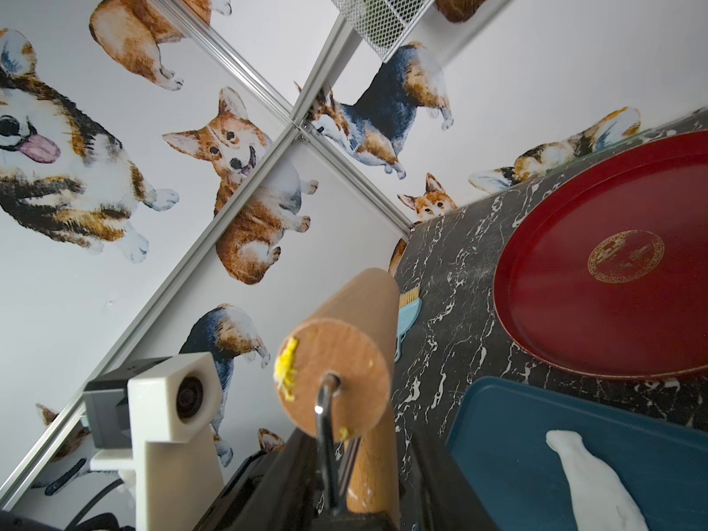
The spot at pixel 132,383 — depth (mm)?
145 millimeters from the camera.

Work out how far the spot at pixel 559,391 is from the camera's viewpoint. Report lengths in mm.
315 millimeters or so.

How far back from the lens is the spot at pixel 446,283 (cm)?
58.3 centimeters.

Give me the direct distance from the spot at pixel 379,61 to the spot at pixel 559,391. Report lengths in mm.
Best guess: 582 millimeters.

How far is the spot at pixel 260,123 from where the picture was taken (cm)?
I'd estimate 76.4 centimeters.

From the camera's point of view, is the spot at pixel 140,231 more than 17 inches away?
yes

